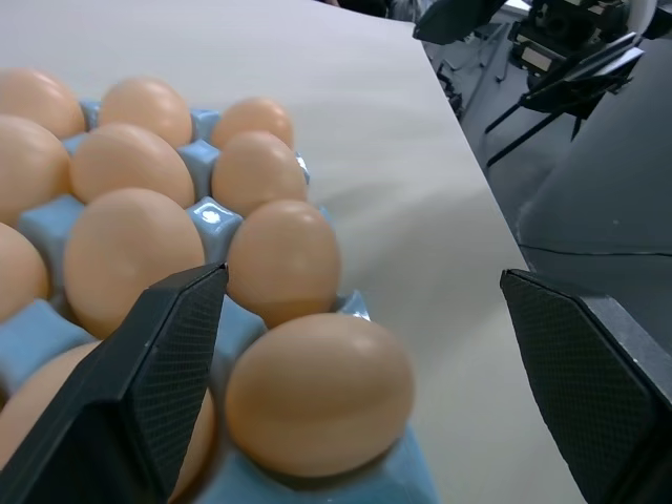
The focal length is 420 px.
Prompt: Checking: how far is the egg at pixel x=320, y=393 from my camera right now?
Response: 9.5 cm

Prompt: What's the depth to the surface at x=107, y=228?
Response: 12.4 cm

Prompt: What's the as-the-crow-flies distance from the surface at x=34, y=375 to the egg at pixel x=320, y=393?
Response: 7.4 cm

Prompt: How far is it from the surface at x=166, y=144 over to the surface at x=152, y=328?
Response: 12.8 cm

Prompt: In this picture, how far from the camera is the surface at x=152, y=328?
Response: 6.6 cm

